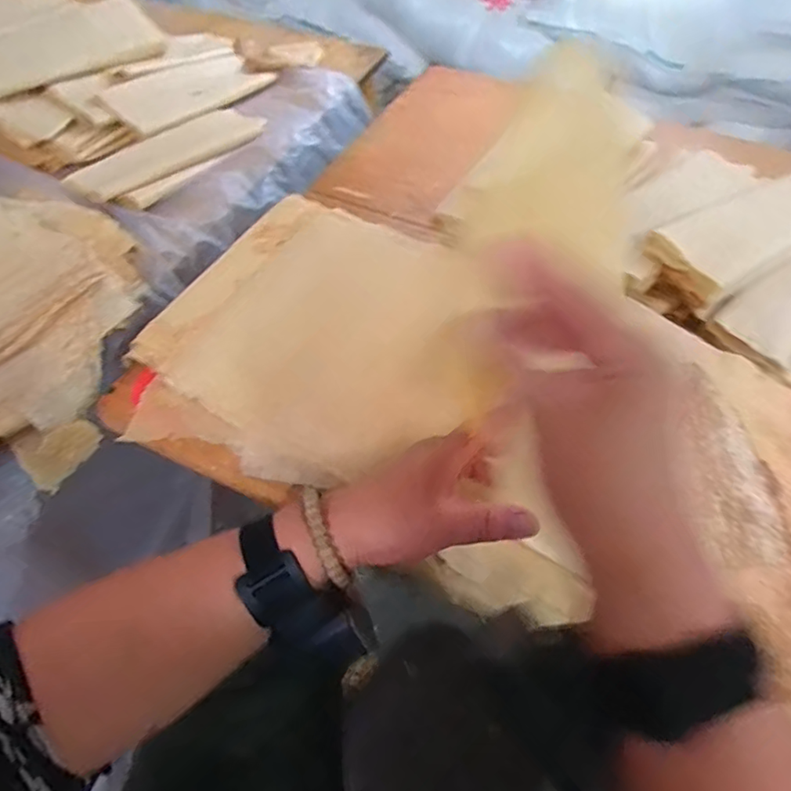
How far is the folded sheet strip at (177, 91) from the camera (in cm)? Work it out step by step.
Edges: (122, 123), (274, 73)
Actual size ≈ 25.0 cm
Size in pixels = √((274 − 122)² + (123 − 73)²) = 160 px
Focal length ≈ 540 px
Distance = focal length × actual size / size in pixels = 540 × 25.0 / 160 = 84.4 cm
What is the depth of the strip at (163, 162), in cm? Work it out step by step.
Edges: (75, 191), (256, 117)
Actual size ≈ 27.1 cm
Size in pixels = √((256 − 75)² + (191 − 117)²) = 196 px
Distance = focal length × actual size / size in pixels = 540 × 27.1 / 196 = 74.7 cm
